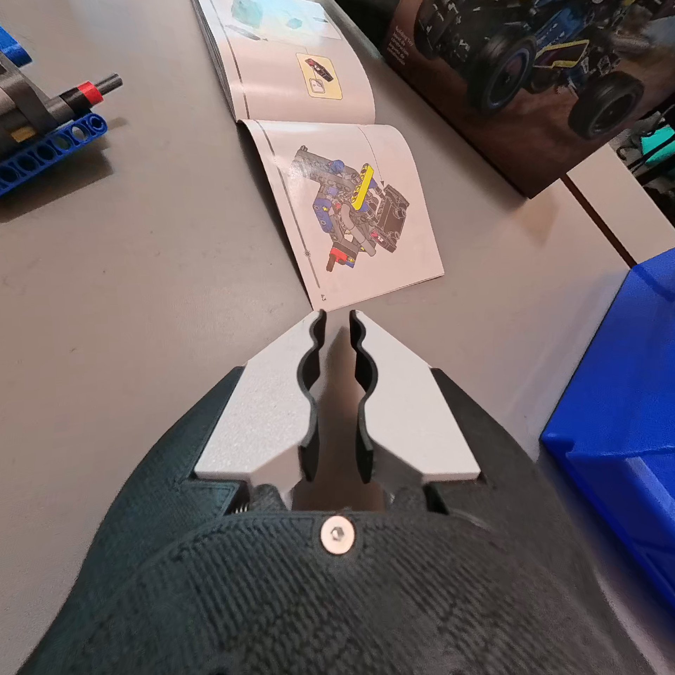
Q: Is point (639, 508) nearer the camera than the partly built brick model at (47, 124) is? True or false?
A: false
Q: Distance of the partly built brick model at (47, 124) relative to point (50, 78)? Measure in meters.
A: 0.062
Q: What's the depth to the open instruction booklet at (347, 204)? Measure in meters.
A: 0.174
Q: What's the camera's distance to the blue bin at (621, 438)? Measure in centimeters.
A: 14.4
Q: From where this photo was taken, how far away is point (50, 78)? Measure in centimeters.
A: 14.1
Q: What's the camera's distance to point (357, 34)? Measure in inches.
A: 9.8
